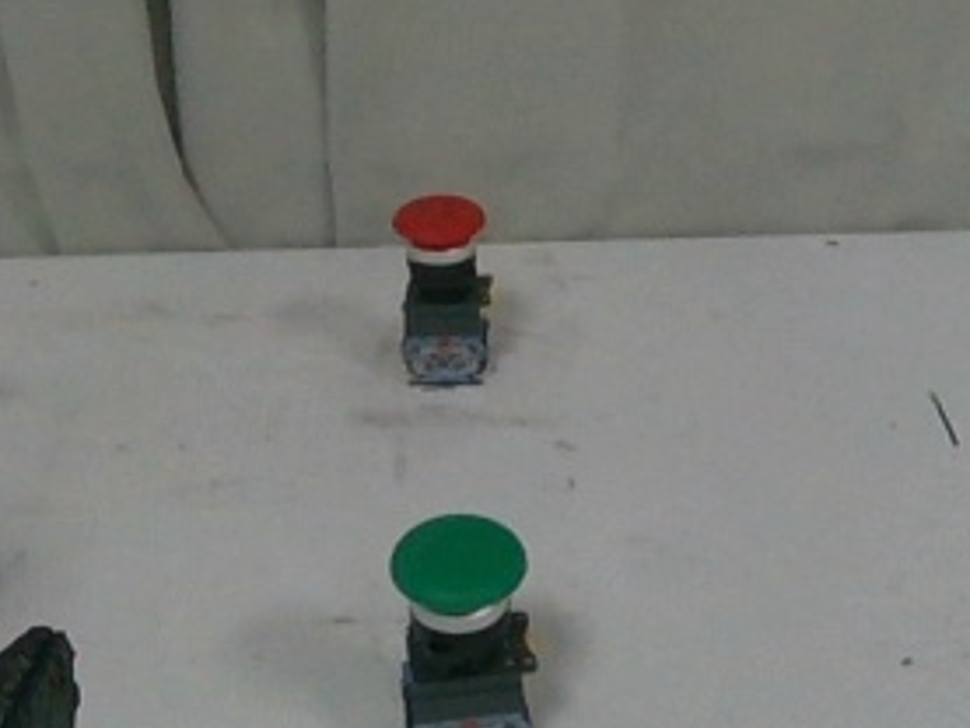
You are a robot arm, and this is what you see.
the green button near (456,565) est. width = 4 centimetres
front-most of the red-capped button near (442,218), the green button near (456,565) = the green button
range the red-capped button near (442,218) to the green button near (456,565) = 21 centimetres
